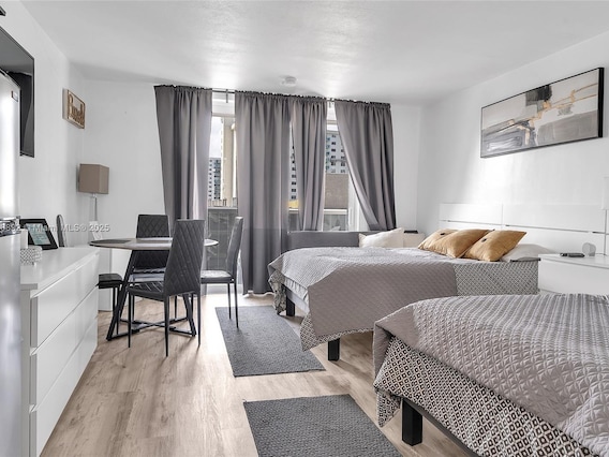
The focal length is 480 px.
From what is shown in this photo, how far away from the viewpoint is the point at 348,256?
4098 mm

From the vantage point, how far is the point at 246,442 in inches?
86.1

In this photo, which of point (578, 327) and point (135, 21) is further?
point (135, 21)

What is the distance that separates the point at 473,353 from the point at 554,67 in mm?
3520

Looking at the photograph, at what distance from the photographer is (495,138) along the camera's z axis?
16.0 feet

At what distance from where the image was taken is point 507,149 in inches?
186

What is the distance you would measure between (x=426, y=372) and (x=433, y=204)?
4.39m

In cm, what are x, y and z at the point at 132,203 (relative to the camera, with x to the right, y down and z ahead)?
(-198, -29, 560)

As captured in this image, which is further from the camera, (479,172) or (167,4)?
(479,172)

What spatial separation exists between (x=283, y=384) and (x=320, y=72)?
320cm

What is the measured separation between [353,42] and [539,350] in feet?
10.6

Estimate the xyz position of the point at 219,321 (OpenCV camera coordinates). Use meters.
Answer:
(-0.79, 0.86, 4.46)

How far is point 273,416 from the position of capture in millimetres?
2449

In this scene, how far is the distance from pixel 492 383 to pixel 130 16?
3513 mm

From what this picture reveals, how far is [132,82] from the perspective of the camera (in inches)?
215

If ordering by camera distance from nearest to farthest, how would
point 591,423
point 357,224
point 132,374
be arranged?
point 591,423
point 132,374
point 357,224

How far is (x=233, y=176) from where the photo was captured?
19.9 ft

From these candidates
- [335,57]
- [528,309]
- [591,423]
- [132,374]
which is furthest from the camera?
[335,57]

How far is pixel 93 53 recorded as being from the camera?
450cm

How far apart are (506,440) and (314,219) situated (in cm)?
462

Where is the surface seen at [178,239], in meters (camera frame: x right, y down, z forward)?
(-0.87, 0.08, 3.36)

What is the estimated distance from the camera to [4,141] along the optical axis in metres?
1.41

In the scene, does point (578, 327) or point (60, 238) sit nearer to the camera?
point (578, 327)
